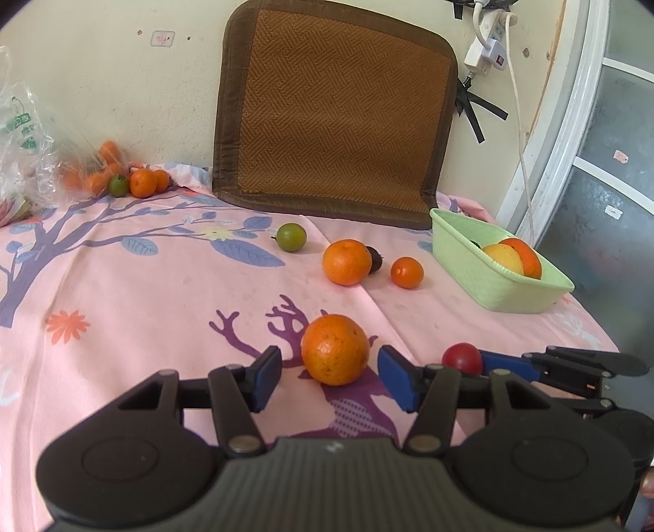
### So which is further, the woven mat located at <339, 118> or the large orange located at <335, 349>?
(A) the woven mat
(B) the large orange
A

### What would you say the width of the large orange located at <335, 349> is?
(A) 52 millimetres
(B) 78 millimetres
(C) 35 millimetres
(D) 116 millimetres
C

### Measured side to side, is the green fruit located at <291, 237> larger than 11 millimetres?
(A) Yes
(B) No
A

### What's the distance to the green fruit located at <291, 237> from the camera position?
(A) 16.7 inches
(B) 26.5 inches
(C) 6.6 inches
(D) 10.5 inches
D

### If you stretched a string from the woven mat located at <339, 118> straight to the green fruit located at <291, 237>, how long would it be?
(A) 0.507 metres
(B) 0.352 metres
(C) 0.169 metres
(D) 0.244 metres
D

